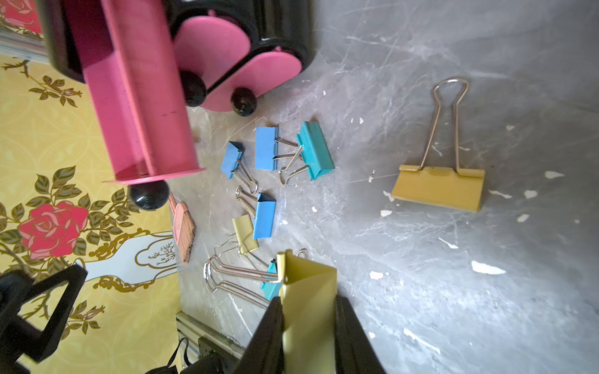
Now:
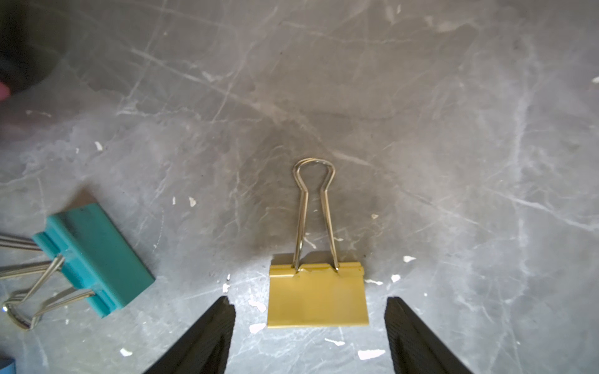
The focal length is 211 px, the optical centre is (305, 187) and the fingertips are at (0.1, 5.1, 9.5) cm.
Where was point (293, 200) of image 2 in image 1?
[428, 116]
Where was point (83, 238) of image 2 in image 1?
[312, 134]
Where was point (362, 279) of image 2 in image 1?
[483, 184]
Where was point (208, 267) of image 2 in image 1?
[363, 163]
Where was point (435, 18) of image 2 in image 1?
out of view
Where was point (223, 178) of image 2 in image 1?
[381, 104]
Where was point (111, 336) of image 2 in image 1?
[310, 198]
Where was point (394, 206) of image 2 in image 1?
[539, 116]
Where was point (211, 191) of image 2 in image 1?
[372, 113]
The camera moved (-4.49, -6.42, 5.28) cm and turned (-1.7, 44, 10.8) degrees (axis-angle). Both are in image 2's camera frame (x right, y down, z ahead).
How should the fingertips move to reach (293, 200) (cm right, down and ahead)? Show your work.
Same point in image 1: (428, 116)
Lens distortion: small, but non-square pixels can throw off triangulation
Estimated depth ~ 11.5 cm
Right of the camera = (x - centre x) * depth / focal length = (293 - 305) * 11.5 / 211 = -0.7 cm
Down from the camera = (y - centre y) * depth / focal length = (200 - 187) * 11.5 / 211 = 0.7 cm
Offset = (right, down, depth) - fingertips = (-0.7, 0.7, 11.5) - (0.1, 5.1, 9.5) = (-0.8, -4.4, 2.0) cm
If I closed now, would that point be between the fingertips? no
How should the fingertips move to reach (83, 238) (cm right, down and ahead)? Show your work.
Same point in image 1: (312, 134)
Lens distortion: small, but non-square pixels can throw off triangulation
Estimated depth ~ 10.0 cm
Right of the camera ~ -10.6 cm
Down from the camera ~ 2.2 cm
Offset = (right, down, depth) - fingertips = (-10.6, 2.2, 10.0) - (0.1, 5.1, 9.5) = (-10.7, -2.9, 0.5) cm
If I closed now, would that point be between the fingertips? no
